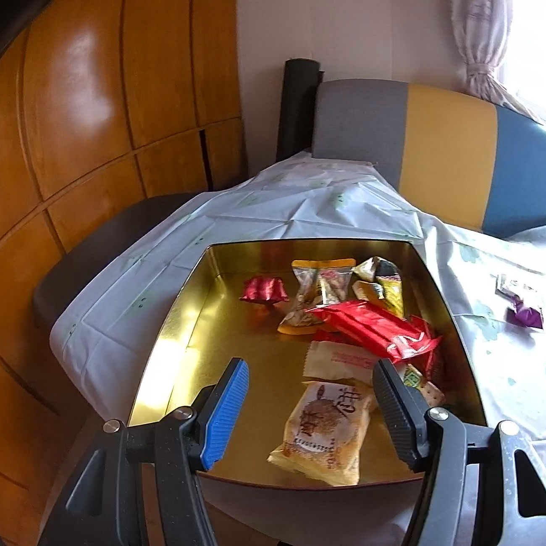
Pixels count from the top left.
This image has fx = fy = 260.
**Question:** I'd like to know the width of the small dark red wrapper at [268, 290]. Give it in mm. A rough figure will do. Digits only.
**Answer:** 48

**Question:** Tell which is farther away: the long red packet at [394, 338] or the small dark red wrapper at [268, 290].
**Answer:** small dark red wrapper

